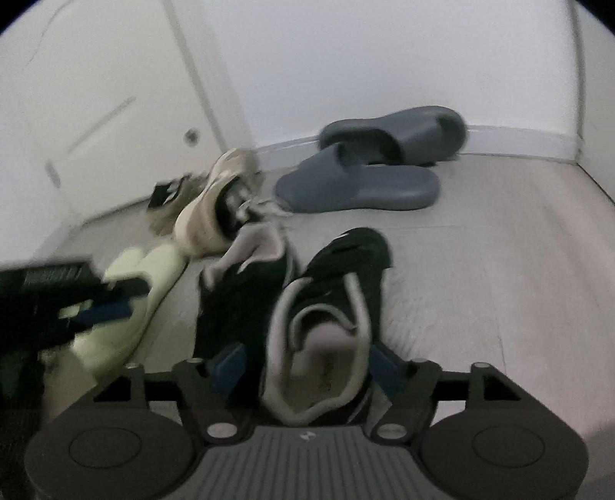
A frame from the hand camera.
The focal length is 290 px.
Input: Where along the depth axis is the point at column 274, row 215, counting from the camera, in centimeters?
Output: Close to 45.4 cm.
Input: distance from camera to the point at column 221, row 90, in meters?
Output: The point at column 221, row 90 sits about 0.476 m away.
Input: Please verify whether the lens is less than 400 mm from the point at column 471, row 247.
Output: yes
